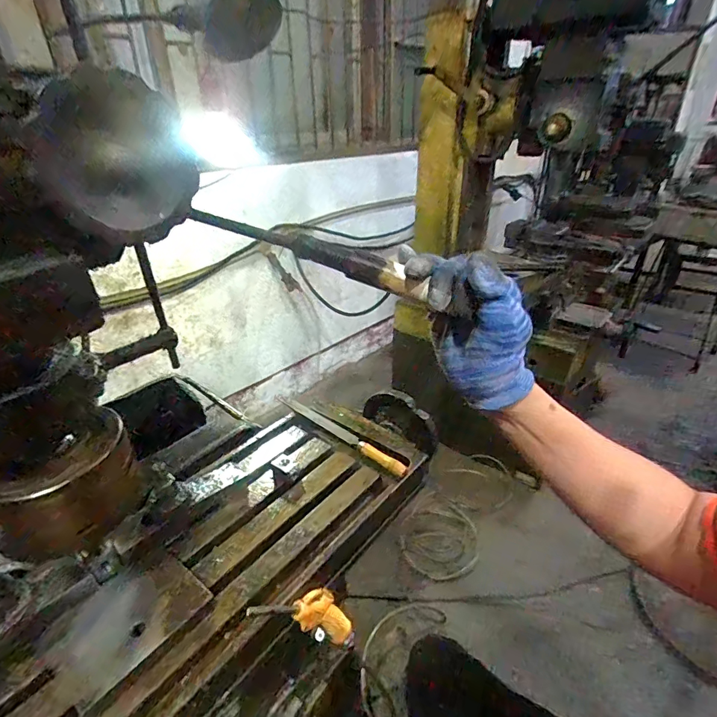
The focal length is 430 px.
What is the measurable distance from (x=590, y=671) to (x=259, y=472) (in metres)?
1.20

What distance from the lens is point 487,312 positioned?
0.999 feet

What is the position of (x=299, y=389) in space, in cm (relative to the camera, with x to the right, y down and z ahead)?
(-32.6, 17.2, 240.9)

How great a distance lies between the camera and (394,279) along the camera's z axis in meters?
0.35

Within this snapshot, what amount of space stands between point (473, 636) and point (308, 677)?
2.954 feet

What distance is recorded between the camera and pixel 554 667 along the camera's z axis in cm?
120.5

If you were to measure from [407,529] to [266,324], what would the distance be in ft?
3.59

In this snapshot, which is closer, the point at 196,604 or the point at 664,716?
the point at 196,604

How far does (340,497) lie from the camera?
56.6cm

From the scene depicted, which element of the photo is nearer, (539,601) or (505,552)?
(539,601)

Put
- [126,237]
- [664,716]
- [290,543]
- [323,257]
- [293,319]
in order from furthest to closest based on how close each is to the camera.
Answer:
[293,319]
[664,716]
[290,543]
[323,257]
[126,237]

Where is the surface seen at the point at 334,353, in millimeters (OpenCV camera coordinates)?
(-140, -30, 2558)

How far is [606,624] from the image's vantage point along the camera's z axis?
1287 mm

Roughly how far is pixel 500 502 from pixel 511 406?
1.51m

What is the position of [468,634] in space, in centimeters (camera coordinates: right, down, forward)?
(32.1, 80.7, 127.1)

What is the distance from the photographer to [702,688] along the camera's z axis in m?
1.12

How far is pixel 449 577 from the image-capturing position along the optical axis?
142.5cm

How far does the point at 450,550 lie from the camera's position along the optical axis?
1513mm

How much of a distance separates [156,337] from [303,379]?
1975 mm

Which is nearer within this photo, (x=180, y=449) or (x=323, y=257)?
(x=323, y=257)

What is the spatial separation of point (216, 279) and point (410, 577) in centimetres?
131.2

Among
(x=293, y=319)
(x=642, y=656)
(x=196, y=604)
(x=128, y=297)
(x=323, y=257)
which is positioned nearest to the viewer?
(x=323, y=257)

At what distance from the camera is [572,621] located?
129.9cm
